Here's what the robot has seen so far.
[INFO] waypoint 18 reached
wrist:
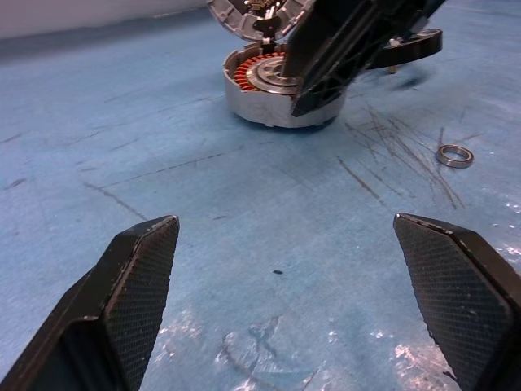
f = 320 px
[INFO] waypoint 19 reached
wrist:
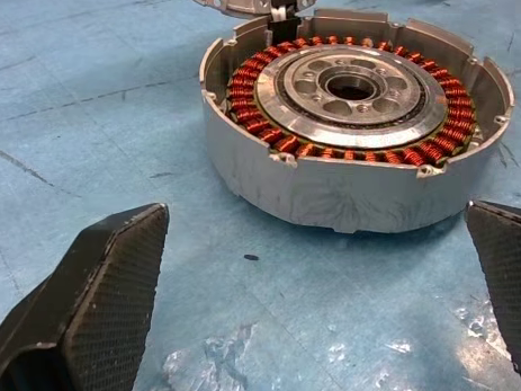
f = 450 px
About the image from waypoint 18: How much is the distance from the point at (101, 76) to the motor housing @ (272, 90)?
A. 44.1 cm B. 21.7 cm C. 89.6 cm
B.
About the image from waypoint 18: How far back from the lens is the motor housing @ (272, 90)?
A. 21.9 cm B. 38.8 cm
A.
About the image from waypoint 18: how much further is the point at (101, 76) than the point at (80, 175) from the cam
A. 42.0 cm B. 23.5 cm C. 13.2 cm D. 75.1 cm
C.
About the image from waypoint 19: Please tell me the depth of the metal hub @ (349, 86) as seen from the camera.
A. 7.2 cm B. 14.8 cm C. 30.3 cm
B.
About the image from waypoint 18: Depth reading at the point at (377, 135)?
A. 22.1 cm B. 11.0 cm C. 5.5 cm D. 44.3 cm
A.
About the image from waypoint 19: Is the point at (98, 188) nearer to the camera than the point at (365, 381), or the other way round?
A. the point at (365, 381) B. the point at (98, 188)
A.
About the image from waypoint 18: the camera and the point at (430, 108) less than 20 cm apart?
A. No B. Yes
A.
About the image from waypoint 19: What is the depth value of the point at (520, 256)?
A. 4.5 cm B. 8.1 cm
B.
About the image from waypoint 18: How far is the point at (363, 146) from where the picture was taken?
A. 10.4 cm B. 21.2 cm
B.
